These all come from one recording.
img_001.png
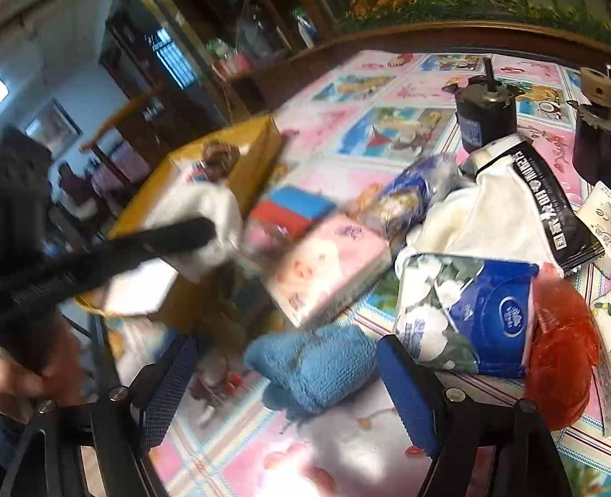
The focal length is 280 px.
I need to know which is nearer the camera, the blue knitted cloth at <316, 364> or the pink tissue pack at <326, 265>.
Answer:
The blue knitted cloth
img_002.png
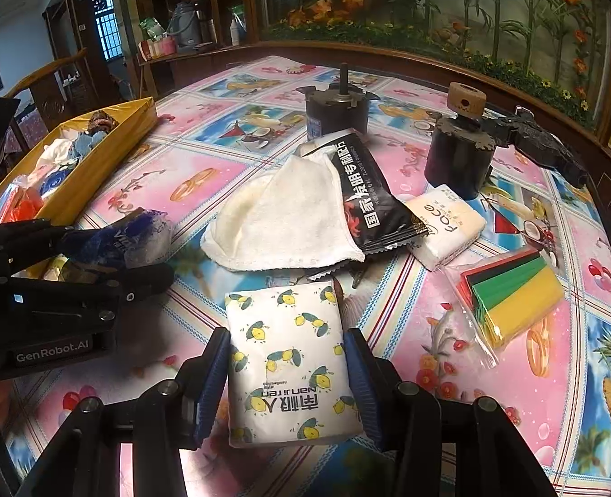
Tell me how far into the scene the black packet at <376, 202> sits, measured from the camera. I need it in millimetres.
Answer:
154 mm
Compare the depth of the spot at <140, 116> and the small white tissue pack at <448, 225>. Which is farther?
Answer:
The spot at <140, 116>
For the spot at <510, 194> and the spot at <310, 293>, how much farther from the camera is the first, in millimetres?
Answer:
100 mm
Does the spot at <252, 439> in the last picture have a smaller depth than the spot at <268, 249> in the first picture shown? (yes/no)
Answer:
Yes
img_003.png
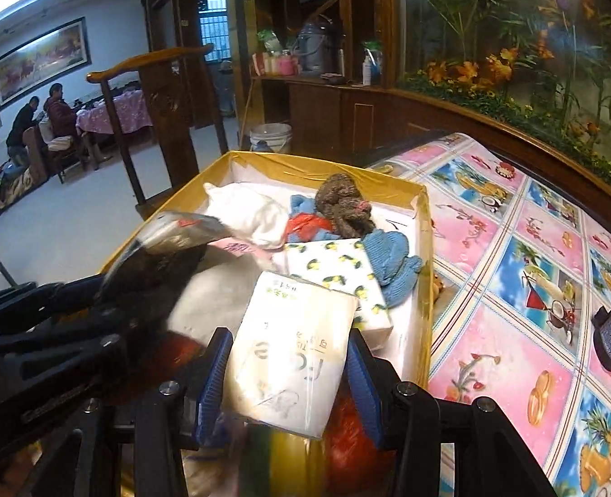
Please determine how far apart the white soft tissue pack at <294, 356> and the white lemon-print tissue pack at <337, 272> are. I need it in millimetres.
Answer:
74 mm
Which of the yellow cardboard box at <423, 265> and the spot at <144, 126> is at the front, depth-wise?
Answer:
The yellow cardboard box at <423, 265>
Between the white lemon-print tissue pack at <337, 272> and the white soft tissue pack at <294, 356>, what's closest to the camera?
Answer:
The white soft tissue pack
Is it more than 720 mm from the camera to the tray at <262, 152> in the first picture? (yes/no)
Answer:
No
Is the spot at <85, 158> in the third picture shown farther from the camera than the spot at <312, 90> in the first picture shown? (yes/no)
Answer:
Yes
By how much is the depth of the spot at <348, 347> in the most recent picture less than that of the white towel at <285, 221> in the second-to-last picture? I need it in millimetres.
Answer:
47 mm
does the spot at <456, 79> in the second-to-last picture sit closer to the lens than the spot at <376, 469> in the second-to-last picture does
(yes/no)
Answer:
No
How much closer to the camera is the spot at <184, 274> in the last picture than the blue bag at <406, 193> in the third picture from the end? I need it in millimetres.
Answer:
26 mm
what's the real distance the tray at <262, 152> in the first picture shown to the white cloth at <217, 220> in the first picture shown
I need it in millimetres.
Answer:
213 mm
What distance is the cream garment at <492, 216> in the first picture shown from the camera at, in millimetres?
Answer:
124 mm
